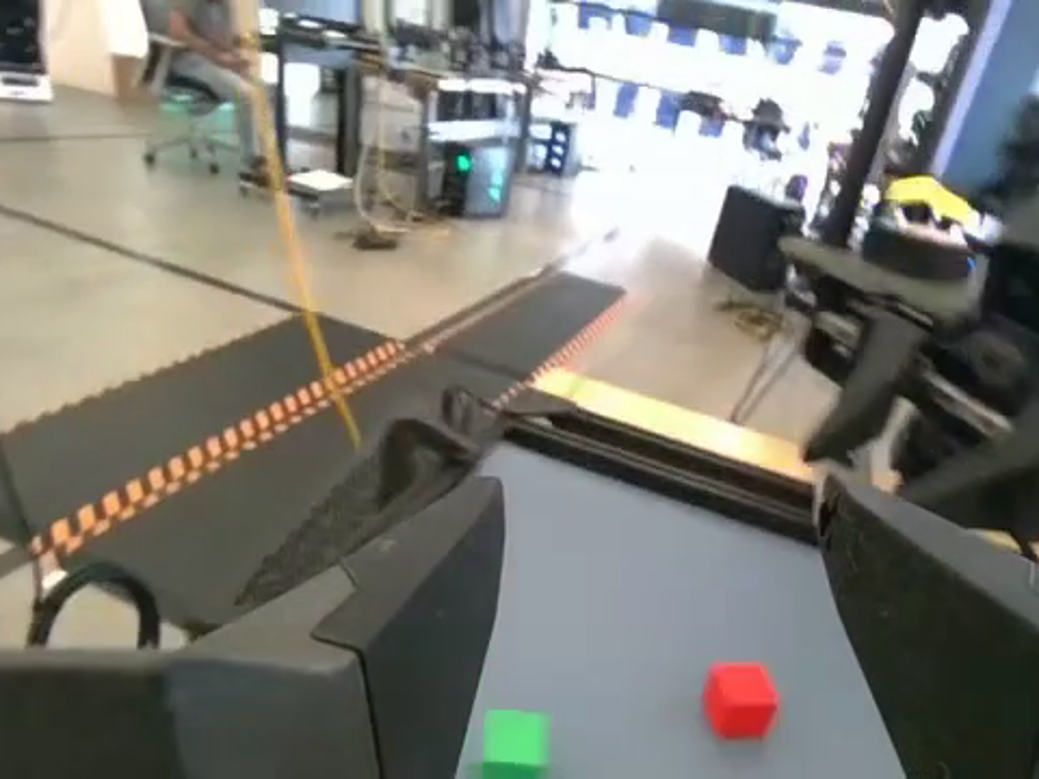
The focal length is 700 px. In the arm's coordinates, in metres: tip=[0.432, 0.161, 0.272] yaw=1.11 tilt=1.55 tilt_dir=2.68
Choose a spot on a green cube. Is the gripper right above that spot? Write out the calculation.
Green cube: at (516, 743)
Where the gripper would land: below the image
Offset right in the image ≈ -0.009 m
Offset up in the image ≈ 0.157 m
Image right, in the arm's axes = (cos(yaw), sin(yaw)) = (cos(1.11), sin(1.11)) = (0.445, 0.896)
Image up, in the arm's axes = (-sin(yaw), cos(yaw)) = (-0.896, 0.445)
Move = offset right · image right + offset up · image up = -0.009 · (0.445, 0.896) + 0.157 · (-0.896, 0.445) = (-0.145, 0.062) m
Goal = tip + move = (0.432, 0.161) + (-0.145, 0.062) = (0.287, 0.223) m
Distance to move = √((-0.145)² + 0.062²) = 0.158 m
Lined up (within 0.02 m)? 0.158 ≥ 0.02, so no
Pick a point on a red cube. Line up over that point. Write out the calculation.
Red cube: at (739, 693)
Where the gripper would land: below the image
Offset right in the image ≈ 0.112 m
Offset up in the image ≈ 0.211 m
Image right, in the arm's axes = (cos(yaw), sin(yaw)) = (cos(1.11), sin(1.11)) = (0.445, 0.896)
Image up, in the arm's axes = (-sin(yaw), cos(yaw)) = (-0.896, 0.445)
Move = offset right · image right + offset up · image up = 0.112 · (0.445, 0.896) + 0.211 · (-0.896, 0.445) = (-0.139, 0.194) m
Goal = tip + move = (0.432, 0.161) + (-0.139, 0.194) = (0.293, 0.355) m
Distance to move = √((-0.139)² + 0.194²) = 0.239 m
Already lined up (within 0.02 m)? 0.239 ≥ 0.02, so no
